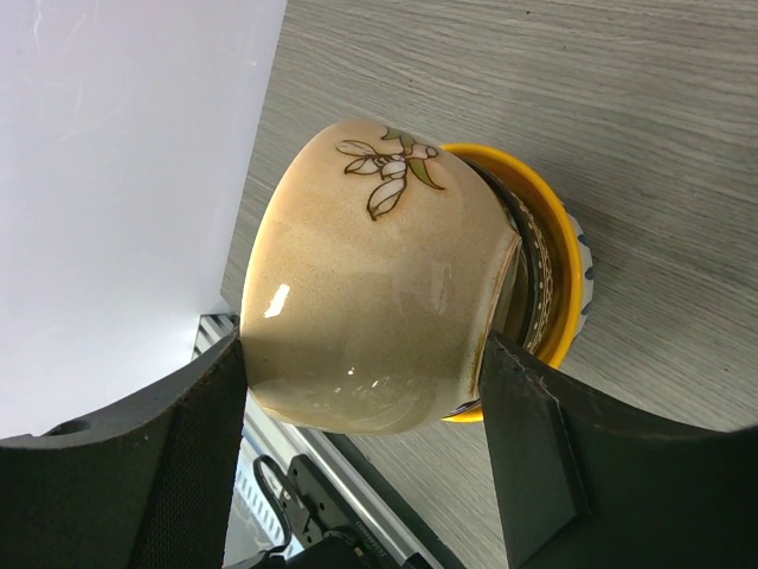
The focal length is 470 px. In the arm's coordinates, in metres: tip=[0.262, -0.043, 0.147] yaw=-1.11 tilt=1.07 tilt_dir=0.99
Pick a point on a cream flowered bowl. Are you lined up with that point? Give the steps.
Cream flowered bowl: at (383, 260)
Where the gripper would land if lowered straight down: (369, 344)
Error right in the picture: about 0.020 m
Error up in the picture: about 0.026 m
Picture right, in the arm's axes = (cos(yaw), sin(yaw)) = (cos(-1.11), sin(-1.11)) = (0.445, -0.896)
Picture up, in the arm's axes = (-sin(yaw), cos(yaw)) = (0.896, 0.445)
Move = error right * picture right + error up * picture up = 0.020 * (0.445, -0.896) + 0.026 * (0.896, 0.445) = (0.032, -0.006) m
Goal = tip + move = (0.262, -0.043) + (0.032, -0.006) = (0.294, -0.049) m
Length of the move = sqrt(0.032^2 + (-0.006)^2) = 0.033 m
Lined up (within 0.02 m)? 0.033 >= 0.02, so no
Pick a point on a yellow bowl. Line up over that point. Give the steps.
Yellow bowl: at (519, 178)
Where the gripper would land if lowered straight down: (369, 344)
Error right in the picture: about 0.018 m
Error up in the picture: about 0.061 m
Picture right, in the arm's axes = (cos(yaw), sin(yaw)) = (cos(-1.11), sin(-1.11)) = (0.445, -0.896)
Picture up, in the arm's axes = (-sin(yaw), cos(yaw)) = (0.896, 0.445)
Move = error right * picture right + error up * picture up = 0.018 * (0.445, -0.896) + 0.061 * (0.896, 0.445) = (0.063, 0.011) m
Goal = tip + move = (0.262, -0.043) + (0.063, 0.011) = (0.325, -0.032) m
Length of the move = sqrt(0.063^2 + 0.011^2) = 0.064 m
Lined up already (within 0.02 m)? 0.064 >= 0.02, so no
